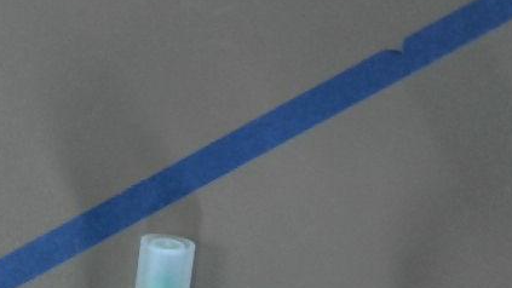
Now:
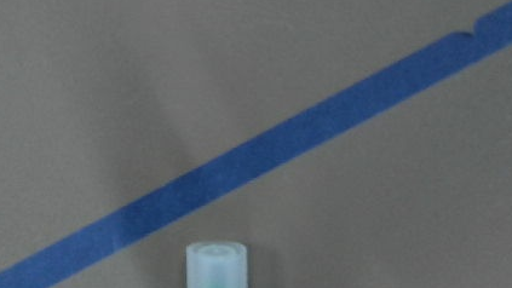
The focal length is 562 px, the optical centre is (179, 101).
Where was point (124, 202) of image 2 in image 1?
[84, 208]
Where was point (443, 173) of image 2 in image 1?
[376, 179]
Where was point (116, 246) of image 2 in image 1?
[78, 249]
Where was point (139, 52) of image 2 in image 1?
[97, 71]
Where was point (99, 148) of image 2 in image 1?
[62, 159]
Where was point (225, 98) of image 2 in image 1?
[176, 112]
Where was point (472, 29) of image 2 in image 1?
[401, 47]
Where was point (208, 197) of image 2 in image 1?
[162, 203]
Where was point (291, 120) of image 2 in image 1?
[236, 132]
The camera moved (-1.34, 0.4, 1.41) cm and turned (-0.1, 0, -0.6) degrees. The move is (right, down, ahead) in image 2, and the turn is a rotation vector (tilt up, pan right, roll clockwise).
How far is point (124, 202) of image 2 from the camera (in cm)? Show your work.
Same point in image 1: (84, 208)
Lens distortion: small
Without the rotation = (84, 208) rotated by (0.1, 0, 0.6) degrees = (83, 206)
Shift in x = 83 - 124 = -41 px
Pixels from centre = 83 - 179 = -96 px
Depth = (focal length * move right - pixels from centre * move ahead) / shift = (562 * (-1.34) - (-96) * 1.41) / (-41) = (-753.08 - (-135.36)) / (-41) = -617.72 / (-41) = 15.1 cm
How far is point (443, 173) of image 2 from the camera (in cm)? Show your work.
Same point in image 1: (376, 179)
Lens distortion: small
Without the rotation = (376, 179) rotated by (0.1, 0, 0.6) degrees = (375, 180)
Shift in x = 375 - 443 = -68 px
Pixels from centre = 375 - 179 = 196 px
Depth = (focal length * move right - pixels from centre * move ahead) / shift = (562 * (-1.34) - 196 * 1.41) / (-68) = (-753.08 - 276.36) / (-68) = -1029.44 / (-68) = 15.1 cm
